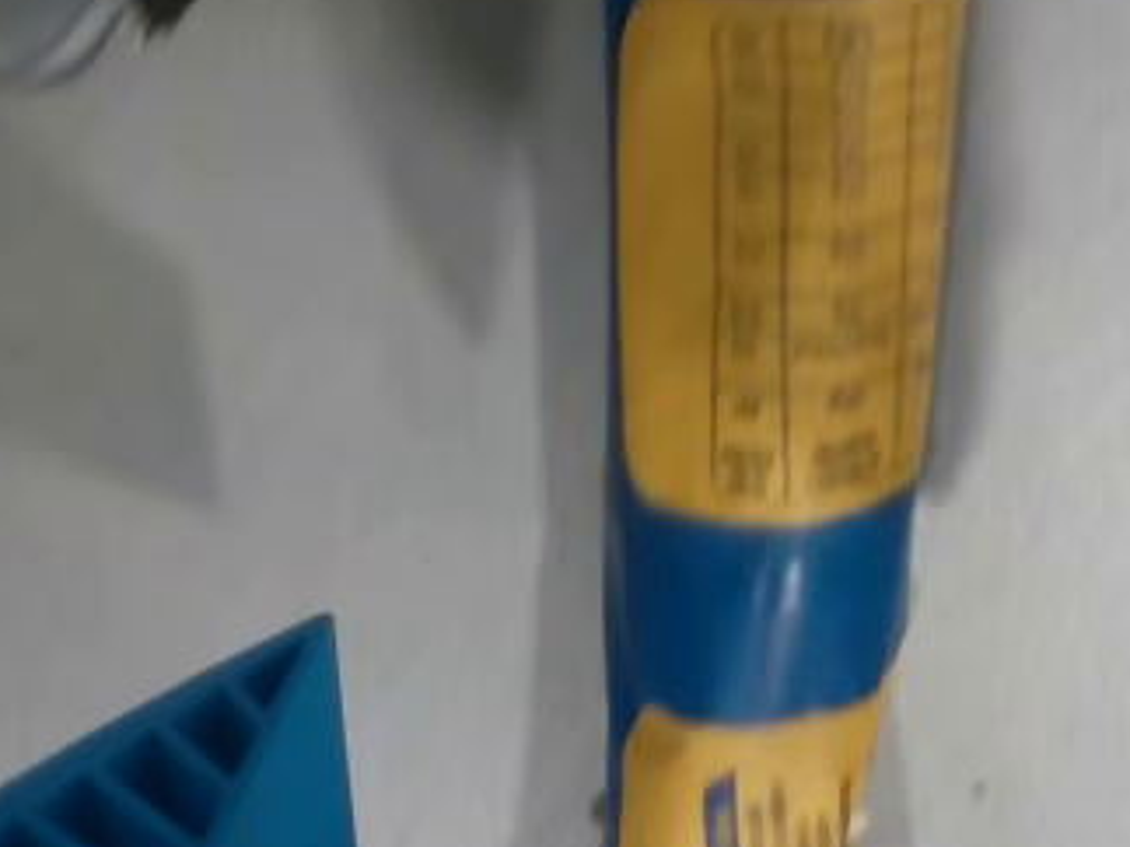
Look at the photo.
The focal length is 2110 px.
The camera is 22.8 cm above the table.
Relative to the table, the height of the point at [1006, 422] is 0.0 cm.
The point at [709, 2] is 3.3 cm above the table.
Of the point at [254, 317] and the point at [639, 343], the point at [639, 343] is higher.
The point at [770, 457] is 3.6 cm above the table.
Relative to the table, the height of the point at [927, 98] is 3.3 cm.
